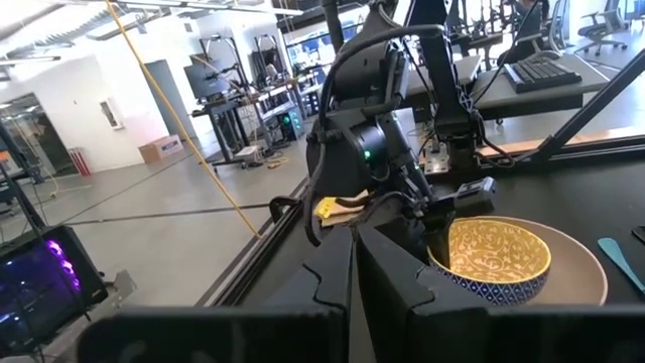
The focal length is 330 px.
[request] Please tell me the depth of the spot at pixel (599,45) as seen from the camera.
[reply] 431 cm.
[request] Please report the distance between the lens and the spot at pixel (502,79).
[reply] 116 cm.
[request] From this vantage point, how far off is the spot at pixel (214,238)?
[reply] 274 cm.
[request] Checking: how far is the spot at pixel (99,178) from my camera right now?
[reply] 581 cm.
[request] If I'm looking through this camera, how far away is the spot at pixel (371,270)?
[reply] 8 cm.
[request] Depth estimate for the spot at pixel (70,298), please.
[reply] 189 cm.
